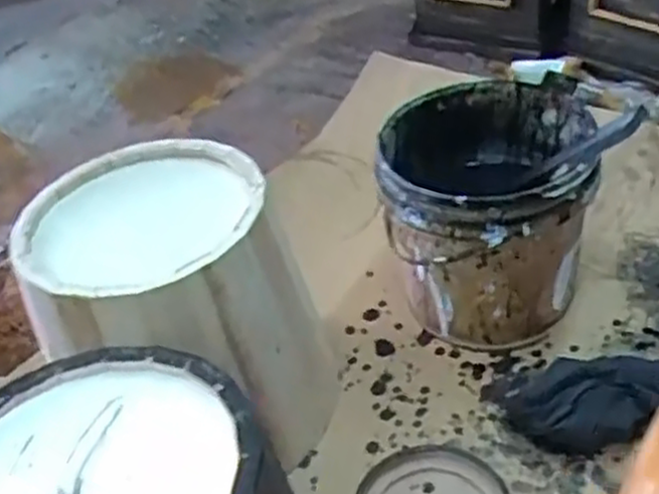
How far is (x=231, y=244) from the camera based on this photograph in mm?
510

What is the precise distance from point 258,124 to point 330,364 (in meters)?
0.470

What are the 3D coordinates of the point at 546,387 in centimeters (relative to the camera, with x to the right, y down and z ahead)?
(16.8, 10.9, 60.5)

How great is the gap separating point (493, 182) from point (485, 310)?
139 mm

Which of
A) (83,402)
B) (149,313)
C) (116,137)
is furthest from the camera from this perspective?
(116,137)

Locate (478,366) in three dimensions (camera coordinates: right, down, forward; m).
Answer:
(0.125, 0.101, 0.658)

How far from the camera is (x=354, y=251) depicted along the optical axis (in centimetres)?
82.7

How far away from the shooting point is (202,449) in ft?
1.277

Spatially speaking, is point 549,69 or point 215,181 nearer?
point 215,181

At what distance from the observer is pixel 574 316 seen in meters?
0.674

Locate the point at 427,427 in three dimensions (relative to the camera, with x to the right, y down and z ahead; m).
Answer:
(0.077, 0.142, 0.620)

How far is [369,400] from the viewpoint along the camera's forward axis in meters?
0.648

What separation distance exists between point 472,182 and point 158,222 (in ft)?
1.020

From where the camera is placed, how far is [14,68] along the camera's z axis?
4.094 feet

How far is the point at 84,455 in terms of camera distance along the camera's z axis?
16.10 inches

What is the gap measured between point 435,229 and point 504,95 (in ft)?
0.553

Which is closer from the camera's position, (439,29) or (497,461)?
(497,461)

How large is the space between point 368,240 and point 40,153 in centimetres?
48.0

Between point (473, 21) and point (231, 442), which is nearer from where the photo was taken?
point (231, 442)

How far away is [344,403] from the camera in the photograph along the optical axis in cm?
64.9

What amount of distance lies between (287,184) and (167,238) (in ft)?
1.224

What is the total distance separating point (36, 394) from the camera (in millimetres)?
434

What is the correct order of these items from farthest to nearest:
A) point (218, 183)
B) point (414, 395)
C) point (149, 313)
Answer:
point (414, 395) → point (218, 183) → point (149, 313)
